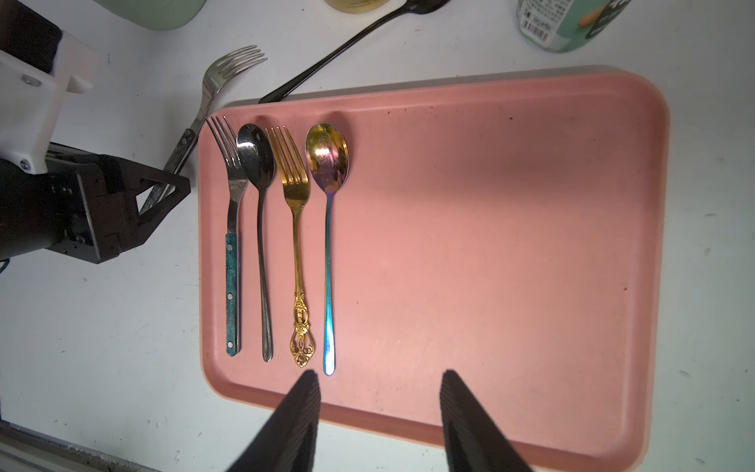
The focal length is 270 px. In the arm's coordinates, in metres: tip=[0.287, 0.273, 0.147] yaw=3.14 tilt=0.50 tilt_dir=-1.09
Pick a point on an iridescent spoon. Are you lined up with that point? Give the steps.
Iridescent spoon: pixel (328, 245)
Going straight down, the gripper lands at: (419, 294)
Gap right in the picture ≈ -0.083 m
Gap up in the picture ≈ 0.038 m
Picture right, in the arm's axes = (cos(yaw), sin(yaw)) = (cos(3.14), sin(3.14)) = (-1.000, 0.002)
Picture up, in the arm's axes = (-sin(yaw), cos(yaw)) = (-0.002, -1.000)
Move = gap right · picture right + gap up · picture up = -0.083 · (-1.000, 0.002) + 0.038 · (-0.002, -1.000) = (0.083, -0.038) m
Goal = tip + move = (0.287, 0.273) + (0.083, -0.038) = (0.370, 0.235) m
Length of the move = √(0.083² + (-0.038)²) = 0.091 m
Lined up (within 0.02 m)? 0.091 ≥ 0.02, so no
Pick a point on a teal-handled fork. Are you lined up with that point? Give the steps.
Teal-handled fork: pixel (233, 245)
Going straight down, the gripper lands at: (419, 294)
Gap right in the picture ≈ -0.182 m
Gap up in the picture ≈ 0.036 m
Picture right, in the arm's axes = (cos(yaw), sin(yaw)) = (cos(3.14), sin(3.14)) = (-1.000, 0.002)
Picture up, in the arm's axes = (-sin(yaw), cos(yaw)) = (-0.002, -1.000)
Move = gap right · picture right + gap up · picture up = -0.182 · (-1.000, 0.002) + 0.036 · (-0.002, -1.000) = (0.182, -0.036) m
Goal = tip + move = (0.287, 0.273) + (0.182, -0.036) = (0.469, 0.237) m
Length of the move = √(0.182² + (-0.036)²) = 0.186 m
Lined up (within 0.02 m)? 0.186 ≥ 0.02, so no
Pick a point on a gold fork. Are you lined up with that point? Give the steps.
Gold fork: pixel (295, 228)
Going straight down, the gripper lands at: (419, 294)
Gap right in the picture ≈ -0.116 m
Gap up in the picture ≈ 0.052 m
Picture right, in the arm's axes = (cos(yaw), sin(yaw)) = (cos(3.14), sin(3.14)) = (-1.000, 0.002)
Picture up, in the arm's axes = (-sin(yaw), cos(yaw)) = (-0.002, -1.000)
Move = gap right · picture right + gap up · picture up = -0.116 · (-1.000, 0.002) + 0.052 · (-0.002, -1.000) = (0.116, -0.052) m
Goal = tip + move = (0.287, 0.273) + (0.116, -0.052) = (0.403, 0.221) m
Length of the move = √(0.116² + (-0.052)²) = 0.127 m
Lined up (within 0.02 m)? 0.127 ≥ 0.02, so no
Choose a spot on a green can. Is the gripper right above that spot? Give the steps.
Green can: pixel (572, 24)
Going straight down, the gripper lands at: (419, 294)
Gap right in the picture ≈ 0.098 m
Gap up in the picture ≈ 0.172 m
Picture right, in the arm's axes = (cos(yaw), sin(yaw)) = (cos(3.14), sin(3.14)) = (-1.000, 0.002)
Picture up, in the arm's axes = (-sin(yaw), cos(yaw)) = (-0.002, -1.000)
Move = gap right · picture right + gap up · picture up = 0.098 · (-1.000, 0.002) + 0.172 · (-0.002, -1.000) = (-0.098, -0.172) m
Goal = tip + move = (0.287, 0.273) + (-0.098, -0.172) = (0.189, 0.101) m
Length of the move = √((-0.098)² + (-0.172)²) = 0.198 m
Lined up (within 0.02 m)? 0.198 ≥ 0.02, so no
